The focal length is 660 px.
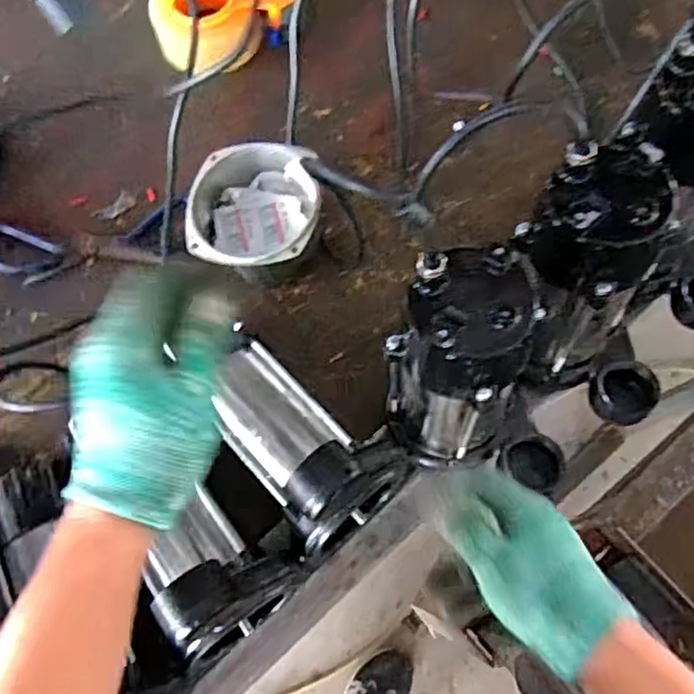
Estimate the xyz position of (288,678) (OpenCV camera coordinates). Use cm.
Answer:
(-11.5, 63.6, 123.7)

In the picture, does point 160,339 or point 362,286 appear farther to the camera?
point 362,286

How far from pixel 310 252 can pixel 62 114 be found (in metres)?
0.33

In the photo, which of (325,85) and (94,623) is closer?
(94,623)

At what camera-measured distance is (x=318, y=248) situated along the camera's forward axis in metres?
0.69

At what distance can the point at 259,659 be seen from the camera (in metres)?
0.58

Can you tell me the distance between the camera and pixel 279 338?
67.5 cm

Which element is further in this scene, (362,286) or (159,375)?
(362,286)

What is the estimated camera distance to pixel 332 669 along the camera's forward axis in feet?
4.05

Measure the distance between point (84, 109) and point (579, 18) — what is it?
59.6 centimetres

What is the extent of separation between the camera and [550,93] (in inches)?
31.16

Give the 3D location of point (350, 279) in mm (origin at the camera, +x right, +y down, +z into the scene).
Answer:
(1, -70, 698)

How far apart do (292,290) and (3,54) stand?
1.571ft

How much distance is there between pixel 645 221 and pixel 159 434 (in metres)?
0.35

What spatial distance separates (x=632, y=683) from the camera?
35.8 cm

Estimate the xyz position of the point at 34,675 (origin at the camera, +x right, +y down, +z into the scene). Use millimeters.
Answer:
(-144, 151, 290)

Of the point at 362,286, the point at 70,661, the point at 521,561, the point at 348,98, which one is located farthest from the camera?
the point at 348,98

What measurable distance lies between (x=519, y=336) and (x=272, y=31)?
0.53 metres

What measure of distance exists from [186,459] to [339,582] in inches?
12.42

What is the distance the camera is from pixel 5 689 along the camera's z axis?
0.944ft

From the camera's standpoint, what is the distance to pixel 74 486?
32.8 cm

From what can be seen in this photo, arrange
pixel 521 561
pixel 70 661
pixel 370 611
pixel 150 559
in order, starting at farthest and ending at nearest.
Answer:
1. pixel 370 611
2. pixel 150 559
3. pixel 521 561
4. pixel 70 661

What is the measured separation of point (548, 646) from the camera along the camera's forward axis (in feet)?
1.22
